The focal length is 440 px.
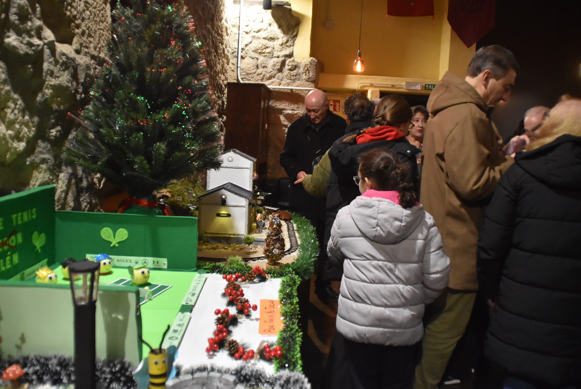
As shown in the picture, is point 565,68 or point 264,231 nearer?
point 264,231

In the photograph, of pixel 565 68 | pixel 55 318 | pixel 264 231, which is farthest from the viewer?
pixel 565 68

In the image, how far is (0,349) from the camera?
107 cm

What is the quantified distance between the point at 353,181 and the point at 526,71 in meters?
5.73

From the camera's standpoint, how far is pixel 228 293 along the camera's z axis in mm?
1450

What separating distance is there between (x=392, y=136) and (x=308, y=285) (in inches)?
31.7

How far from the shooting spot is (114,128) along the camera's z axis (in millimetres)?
1591

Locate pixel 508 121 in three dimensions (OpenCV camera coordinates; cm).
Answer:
(334, -111, 675)

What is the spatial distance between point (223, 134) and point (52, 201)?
343 cm

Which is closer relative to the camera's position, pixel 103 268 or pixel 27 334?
pixel 27 334

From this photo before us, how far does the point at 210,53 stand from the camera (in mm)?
4362

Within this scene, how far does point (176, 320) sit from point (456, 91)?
139cm

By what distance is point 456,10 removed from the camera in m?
6.25

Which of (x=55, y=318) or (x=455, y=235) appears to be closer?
(x=55, y=318)

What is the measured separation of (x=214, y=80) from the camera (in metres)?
4.55

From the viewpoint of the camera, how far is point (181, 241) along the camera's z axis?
1.66 meters

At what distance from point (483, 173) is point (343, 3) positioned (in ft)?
18.7

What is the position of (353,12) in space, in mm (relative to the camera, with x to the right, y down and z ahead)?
(960, -2775, 6705)

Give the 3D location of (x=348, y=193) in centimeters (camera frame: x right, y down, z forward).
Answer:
(31, -1, 233)

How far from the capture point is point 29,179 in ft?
5.22

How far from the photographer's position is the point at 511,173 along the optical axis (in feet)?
5.18

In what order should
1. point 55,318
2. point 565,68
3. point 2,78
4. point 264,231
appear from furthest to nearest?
point 565,68, point 264,231, point 2,78, point 55,318

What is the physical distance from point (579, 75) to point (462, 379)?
6.02 m
